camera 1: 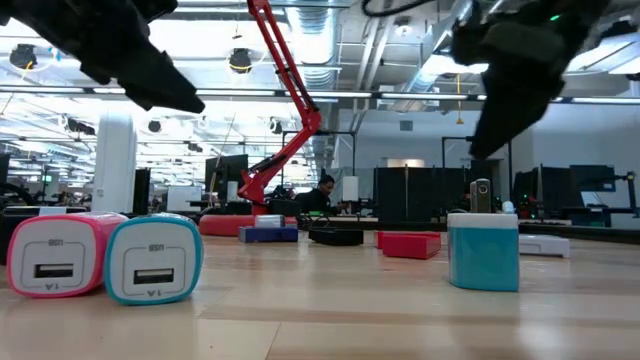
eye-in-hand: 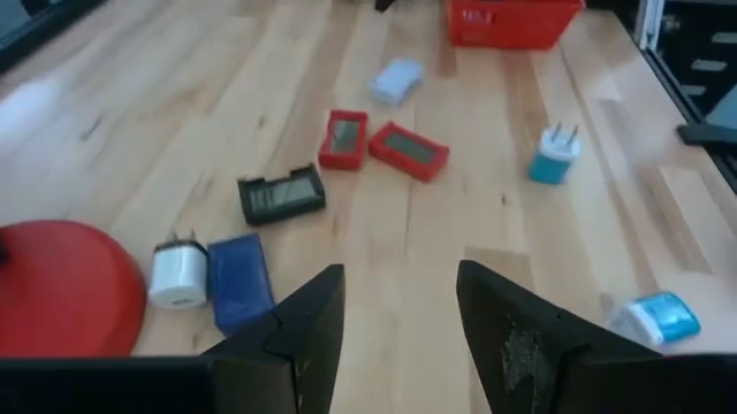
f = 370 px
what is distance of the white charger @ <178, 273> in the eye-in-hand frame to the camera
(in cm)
22.2
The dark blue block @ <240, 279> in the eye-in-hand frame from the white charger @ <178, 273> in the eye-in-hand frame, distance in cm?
3.5
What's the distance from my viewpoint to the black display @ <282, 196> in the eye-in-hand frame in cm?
28.5
